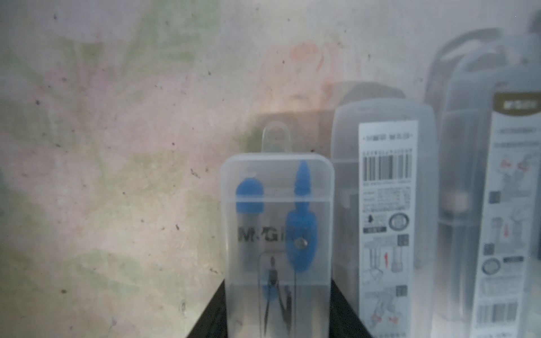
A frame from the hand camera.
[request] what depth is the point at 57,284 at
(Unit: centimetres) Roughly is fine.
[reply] 10 centimetres
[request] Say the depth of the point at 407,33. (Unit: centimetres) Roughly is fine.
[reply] 9 centimetres
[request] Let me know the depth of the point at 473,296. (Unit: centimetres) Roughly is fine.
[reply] 9 centimetres
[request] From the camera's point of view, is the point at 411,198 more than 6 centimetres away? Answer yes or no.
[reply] yes
